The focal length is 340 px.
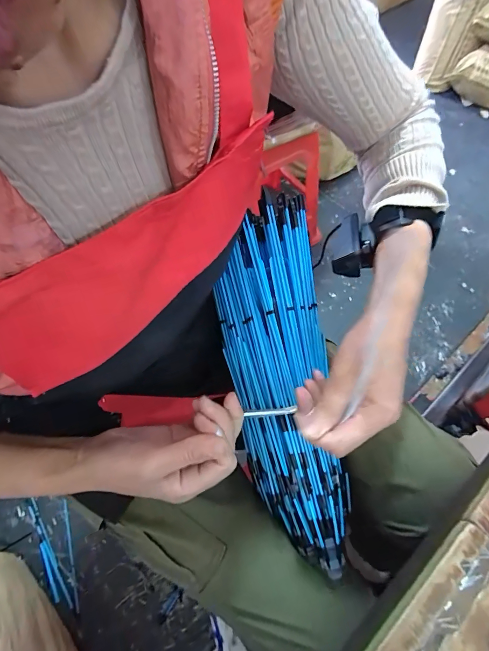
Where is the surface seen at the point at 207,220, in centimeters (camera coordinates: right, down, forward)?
(-2.7, -7.6, 24.9)

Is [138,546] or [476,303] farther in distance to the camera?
[476,303]

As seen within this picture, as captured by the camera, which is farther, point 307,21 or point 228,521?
point 228,521

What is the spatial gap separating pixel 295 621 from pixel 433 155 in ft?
1.46

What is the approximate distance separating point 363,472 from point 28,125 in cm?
38.1

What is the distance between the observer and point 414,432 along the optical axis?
13.89 inches

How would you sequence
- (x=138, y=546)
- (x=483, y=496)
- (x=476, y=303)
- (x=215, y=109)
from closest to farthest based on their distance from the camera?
1. (x=215, y=109)
2. (x=483, y=496)
3. (x=138, y=546)
4. (x=476, y=303)

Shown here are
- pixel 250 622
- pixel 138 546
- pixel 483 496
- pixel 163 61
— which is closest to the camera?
pixel 163 61

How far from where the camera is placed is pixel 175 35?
15.4 cm

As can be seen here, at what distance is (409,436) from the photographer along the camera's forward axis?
35.1 centimetres

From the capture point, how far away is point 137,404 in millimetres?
374

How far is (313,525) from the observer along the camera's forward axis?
1.036 feet

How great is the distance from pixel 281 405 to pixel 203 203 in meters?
0.19

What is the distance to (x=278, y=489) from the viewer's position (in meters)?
0.34

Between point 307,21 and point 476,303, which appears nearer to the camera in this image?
point 307,21

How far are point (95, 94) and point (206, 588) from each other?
396 millimetres

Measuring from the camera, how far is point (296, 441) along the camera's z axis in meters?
0.32

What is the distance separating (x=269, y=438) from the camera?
1.125 feet

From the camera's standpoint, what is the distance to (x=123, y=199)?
20.6cm

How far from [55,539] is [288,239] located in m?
1.07

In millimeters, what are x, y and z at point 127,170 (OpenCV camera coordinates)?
(-67, -89, 198)

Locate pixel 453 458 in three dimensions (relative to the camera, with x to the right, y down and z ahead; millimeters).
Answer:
(207, 131, 340)

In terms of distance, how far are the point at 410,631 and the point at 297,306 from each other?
0.826 feet
